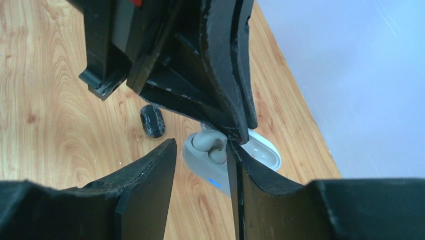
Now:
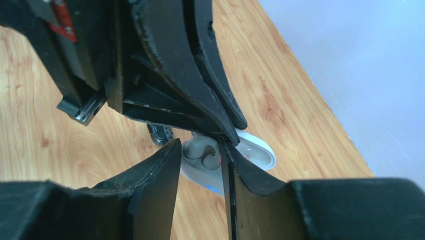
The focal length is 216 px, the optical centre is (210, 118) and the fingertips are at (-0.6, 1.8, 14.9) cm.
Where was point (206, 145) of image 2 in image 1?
[216, 139]
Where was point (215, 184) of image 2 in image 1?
[220, 179]
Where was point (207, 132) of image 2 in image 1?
[219, 126]
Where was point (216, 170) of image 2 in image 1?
[222, 164]
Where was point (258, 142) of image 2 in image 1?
[266, 143]
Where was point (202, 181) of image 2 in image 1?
[206, 174]
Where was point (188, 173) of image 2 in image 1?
[192, 165]
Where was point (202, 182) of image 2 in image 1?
[206, 176]
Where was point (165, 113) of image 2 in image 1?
[181, 101]
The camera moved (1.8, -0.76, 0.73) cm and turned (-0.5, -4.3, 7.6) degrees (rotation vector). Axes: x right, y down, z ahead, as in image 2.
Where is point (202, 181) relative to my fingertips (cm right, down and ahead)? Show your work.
In image 1: (206, 174)
Lens distortion: small
With the camera's turn undone = (206, 174) rotated by (0.5, 4.3, -7.6) degrees = (229, 171)
Disparity in x = 229 - 202 = 27 px
Pixels from centre = 229 - 210 = 19 px
Depth = (focal length * move right - pixels from centre * move ahead) / disparity = (216 * 1.8 - 19 * 0.73) / 27 = (388.8 - 13.87) / 27 = 374.93 / 27 = 13.9 cm
Right of the camera = (x - centre x) * depth / focal length = (202 - 210) * 13.9 / 216 = -0.5 cm
Down from the camera = (y - centre y) * depth / focal length = (181 - 118) * 13.9 / 216 = 4.1 cm
Offset = (right, down, depth) - fingertips = (-0.5, 4.1, 13.9) - (-0.6, 1.8, 14.9) = (0.1, 2.3, -1.0) cm
Between the fingers? yes
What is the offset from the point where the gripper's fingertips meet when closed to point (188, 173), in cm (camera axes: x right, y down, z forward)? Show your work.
In image 1: (192, 165)
Lens distortion: small
With the camera's turn undone = (192, 165) rotated by (0.5, 4.3, -7.6) degrees = (214, 164)
Disparity in x = 214 - 188 = 26 px
Pixels from centre = 214 - 210 = 4 px
Depth = (focal length * move right - pixels from centre * move ahead) / disparity = (216 * 1.8 - 4 * 0.73) / 26 = (388.8 - 2.92) / 26 = 385.88 / 26 = 14.8 cm
Right of the camera = (x - centre x) * depth / focal length = (188 - 210) * 14.8 / 216 = -1.5 cm
Down from the camera = (y - centre y) * depth / focal length = (173 - 118) * 14.8 / 216 = 3.8 cm
Offset = (right, down, depth) - fingertips = (-1.5, 3.8, 14.8) - (-0.6, 1.8, 14.9) = (-0.9, 2.0, -0.1) cm
Between the fingers? maybe
